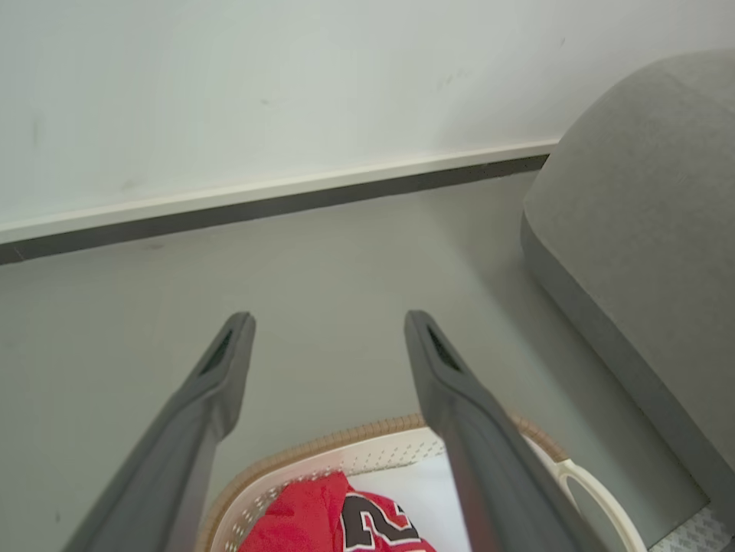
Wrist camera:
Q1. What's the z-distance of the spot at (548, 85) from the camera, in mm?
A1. approx. 688 millimeters

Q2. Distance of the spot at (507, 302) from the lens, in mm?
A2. approx. 607 millimeters

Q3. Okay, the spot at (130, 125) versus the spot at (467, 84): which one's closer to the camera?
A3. the spot at (130, 125)

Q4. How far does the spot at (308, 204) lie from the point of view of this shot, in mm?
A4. approx. 657 millimeters

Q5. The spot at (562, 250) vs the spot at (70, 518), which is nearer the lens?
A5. the spot at (70, 518)

